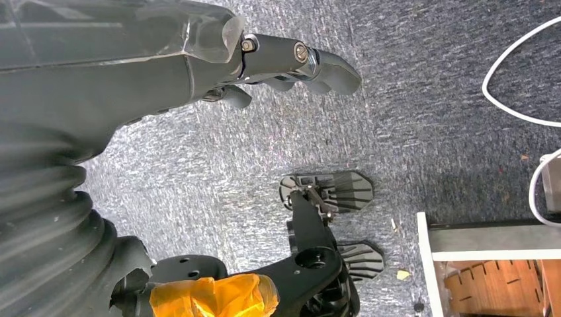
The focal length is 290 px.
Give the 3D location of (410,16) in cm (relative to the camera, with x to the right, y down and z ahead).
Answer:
(25.7, -28.8, 56.4)

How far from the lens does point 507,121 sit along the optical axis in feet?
1.75

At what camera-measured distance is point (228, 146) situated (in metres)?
0.84

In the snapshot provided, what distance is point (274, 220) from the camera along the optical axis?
826 mm

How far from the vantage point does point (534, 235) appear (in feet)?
1.63

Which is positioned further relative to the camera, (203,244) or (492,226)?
(203,244)

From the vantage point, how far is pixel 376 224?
0.69 meters

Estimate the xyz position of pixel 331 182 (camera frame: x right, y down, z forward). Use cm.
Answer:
(11.9, 5.3, 69.1)

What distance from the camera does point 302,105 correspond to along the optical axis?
0.71 metres

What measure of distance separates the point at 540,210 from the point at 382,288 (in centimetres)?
38.2

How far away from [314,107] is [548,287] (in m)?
0.57

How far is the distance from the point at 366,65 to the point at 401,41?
0.08 metres

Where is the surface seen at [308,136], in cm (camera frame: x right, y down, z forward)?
(6.7, -6.2, 71.8)

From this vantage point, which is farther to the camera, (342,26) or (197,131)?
(197,131)

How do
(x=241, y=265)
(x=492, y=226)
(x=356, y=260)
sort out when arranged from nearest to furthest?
(x=492, y=226) < (x=356, y=260) < (x=241, y=265)

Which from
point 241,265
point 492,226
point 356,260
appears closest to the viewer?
point 492,226

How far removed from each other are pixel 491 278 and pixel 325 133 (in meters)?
0.46

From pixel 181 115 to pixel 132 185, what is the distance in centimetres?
39.7

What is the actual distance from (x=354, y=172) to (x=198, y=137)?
491 mm

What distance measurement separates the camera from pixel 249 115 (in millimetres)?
782

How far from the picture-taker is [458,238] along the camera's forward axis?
1.811 ft

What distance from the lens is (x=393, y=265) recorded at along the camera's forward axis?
0.70 metres

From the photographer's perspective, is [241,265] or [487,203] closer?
[487,203]
